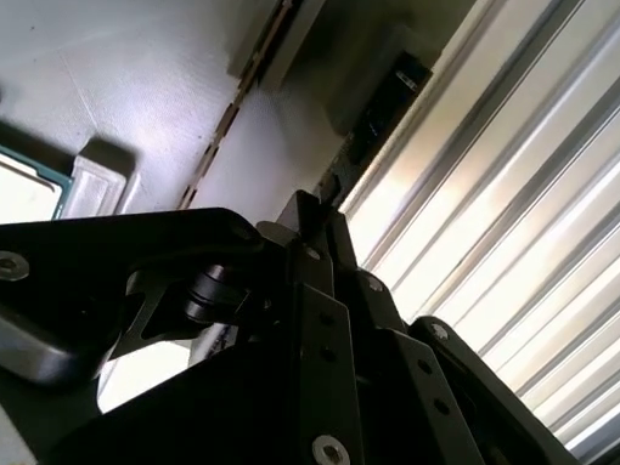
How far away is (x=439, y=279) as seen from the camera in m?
0.213

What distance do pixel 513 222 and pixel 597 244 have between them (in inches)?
1.65

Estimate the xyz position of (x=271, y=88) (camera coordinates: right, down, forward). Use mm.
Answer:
(-11, -43, 142)

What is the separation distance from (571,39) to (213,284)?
0.482 ft

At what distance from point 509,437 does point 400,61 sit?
0.100 meters

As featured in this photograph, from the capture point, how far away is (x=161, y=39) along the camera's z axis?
148 mm

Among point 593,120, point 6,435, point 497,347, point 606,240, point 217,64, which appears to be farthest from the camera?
point 497,347

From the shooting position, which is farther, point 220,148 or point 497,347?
point 497,347

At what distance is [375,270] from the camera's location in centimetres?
20.8

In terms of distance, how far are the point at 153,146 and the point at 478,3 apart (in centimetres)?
11.7

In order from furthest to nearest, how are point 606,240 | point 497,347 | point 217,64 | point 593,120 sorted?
point 497,347 > point 606,240 > point 593,120 > point 217,64

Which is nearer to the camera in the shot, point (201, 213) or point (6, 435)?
point (6, 435)

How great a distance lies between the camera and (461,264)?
0.210 metres

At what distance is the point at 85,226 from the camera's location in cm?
8.7

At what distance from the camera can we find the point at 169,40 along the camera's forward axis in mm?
149

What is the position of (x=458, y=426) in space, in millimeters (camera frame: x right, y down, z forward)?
(24, 32, 78)

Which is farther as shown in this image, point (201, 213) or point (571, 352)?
point (571, 352)

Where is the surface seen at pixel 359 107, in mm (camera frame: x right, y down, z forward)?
(16, -41, 160)

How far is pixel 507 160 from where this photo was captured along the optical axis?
0.187 m

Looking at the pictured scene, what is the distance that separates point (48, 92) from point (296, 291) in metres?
0.115

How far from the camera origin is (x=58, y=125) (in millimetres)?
159

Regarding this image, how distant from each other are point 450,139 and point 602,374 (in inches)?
6.50

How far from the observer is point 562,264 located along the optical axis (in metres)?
0.214
